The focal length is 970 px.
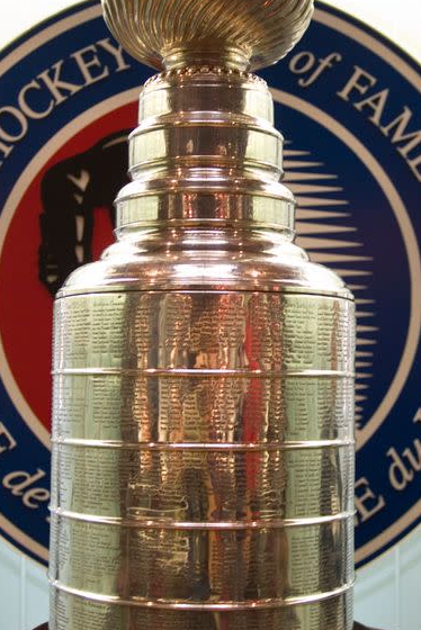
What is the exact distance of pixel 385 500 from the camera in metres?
2.26

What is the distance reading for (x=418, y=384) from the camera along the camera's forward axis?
2.26 meters

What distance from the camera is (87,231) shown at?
2.28 m

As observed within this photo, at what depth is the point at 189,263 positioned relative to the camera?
1524mm

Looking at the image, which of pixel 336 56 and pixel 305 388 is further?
pixel 336 56

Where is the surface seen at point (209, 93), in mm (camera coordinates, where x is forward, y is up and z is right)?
(1644, 374, -1)

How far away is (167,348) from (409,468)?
998 millimetres

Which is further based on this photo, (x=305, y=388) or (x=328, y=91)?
(x=328, y=91)

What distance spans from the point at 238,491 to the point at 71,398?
0.32 meters

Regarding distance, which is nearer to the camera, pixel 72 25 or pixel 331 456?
pixel 331 456

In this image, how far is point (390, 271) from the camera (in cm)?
228

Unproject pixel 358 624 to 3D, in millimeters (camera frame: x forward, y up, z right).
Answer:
(1853, -600, 286)

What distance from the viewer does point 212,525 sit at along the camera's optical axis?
1467 mm

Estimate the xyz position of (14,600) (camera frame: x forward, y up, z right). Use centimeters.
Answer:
(226, -67, -46)

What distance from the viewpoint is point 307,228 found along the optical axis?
2.28 meters

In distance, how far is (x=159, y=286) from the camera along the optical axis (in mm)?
1491

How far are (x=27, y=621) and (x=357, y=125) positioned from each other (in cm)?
140

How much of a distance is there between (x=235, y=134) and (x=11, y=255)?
832mm

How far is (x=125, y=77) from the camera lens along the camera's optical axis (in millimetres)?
2309

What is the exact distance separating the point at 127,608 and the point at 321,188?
1.16m

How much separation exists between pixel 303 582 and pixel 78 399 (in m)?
0.46
